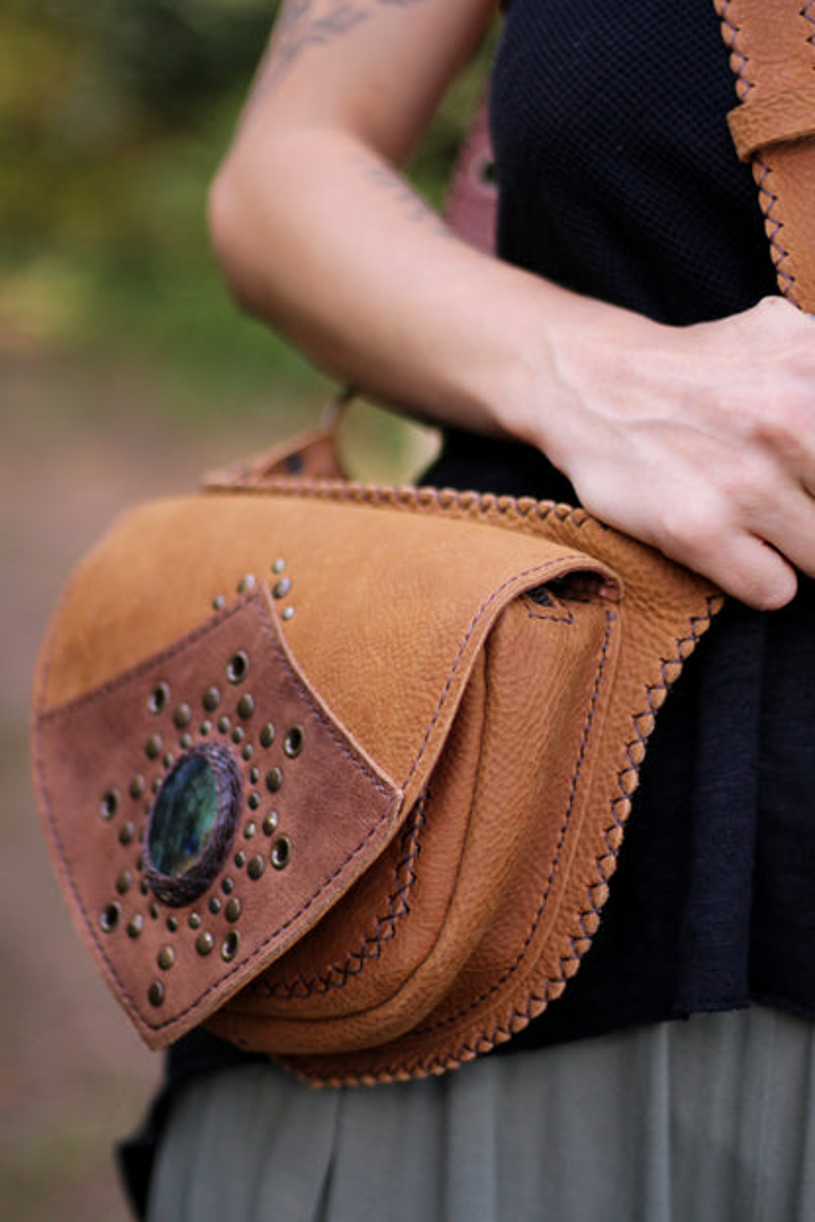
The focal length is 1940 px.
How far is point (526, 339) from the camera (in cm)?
68.4
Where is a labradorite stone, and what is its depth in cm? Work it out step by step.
Position in the image: (183, 817)
Endpoints: (167, 876), (200, 756)
Apparent size = √((200 - 167)² + (876 - 756)²) = 124 px
Real size ≈ 4.4 cm
Distance from the camera = focal length · real size / apparent size = 1940 · 4.4 / 124 = 68.8 cm
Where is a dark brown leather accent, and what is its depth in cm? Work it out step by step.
Position in the image: (249, 880)
Endpoints: (151, 1044), (261, 590)
Apparent size = √((261 - 151)² + (1044 - 590)²) = 467 px
Real size ≈ 16.3 cm
Distance from the camera = focal length · real size / apparent size = 1940 · 16.3 / 467 = 67.7 cm
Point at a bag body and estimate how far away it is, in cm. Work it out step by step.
Position in the image: (347, 760)
Endpoints: (71, 907), (694, 578)
Apparent size = √((694 - 71)² + (907 - 578)²) = 705 px
Real size ≈ 23.7 cm
Distance from the camera = focal length · real size / apparent size = 1940 · 23.7 / 705 = 65.2 cm
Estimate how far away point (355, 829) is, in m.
0.62
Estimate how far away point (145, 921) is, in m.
0.69
